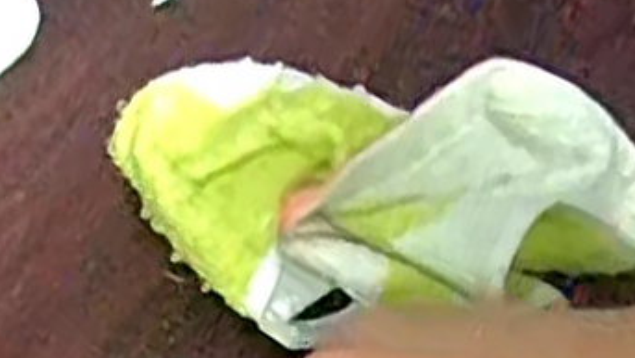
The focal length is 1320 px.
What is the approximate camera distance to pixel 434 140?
16.62 inches

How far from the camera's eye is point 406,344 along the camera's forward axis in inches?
10.96

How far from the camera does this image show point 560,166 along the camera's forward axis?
43.1cm

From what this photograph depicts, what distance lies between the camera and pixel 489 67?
43.7cm

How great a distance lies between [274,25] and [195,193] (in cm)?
13.1

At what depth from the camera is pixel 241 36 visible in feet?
1.732

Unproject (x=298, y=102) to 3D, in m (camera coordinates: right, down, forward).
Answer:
(-0.006, -0.023, 0.411)

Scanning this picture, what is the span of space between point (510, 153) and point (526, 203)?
3.5 cm

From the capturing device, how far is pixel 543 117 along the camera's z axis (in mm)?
440

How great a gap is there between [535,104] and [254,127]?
0.315 ft

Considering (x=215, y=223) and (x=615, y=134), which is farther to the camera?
(x=615, y=134)

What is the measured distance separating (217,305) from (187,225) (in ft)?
0.088

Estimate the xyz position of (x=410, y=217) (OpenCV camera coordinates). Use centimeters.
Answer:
(2.8, 1.2, 40.4)

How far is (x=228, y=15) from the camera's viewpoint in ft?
1.721

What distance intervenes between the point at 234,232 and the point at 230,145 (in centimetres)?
3.1

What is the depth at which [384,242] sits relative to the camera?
40.7 centimetres

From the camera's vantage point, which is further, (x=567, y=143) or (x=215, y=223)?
(x=567, y=143)

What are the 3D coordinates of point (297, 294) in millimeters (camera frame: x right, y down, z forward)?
(-6, 36, 414)

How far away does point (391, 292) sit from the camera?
1.333 feet

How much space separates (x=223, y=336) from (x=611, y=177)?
139 mm
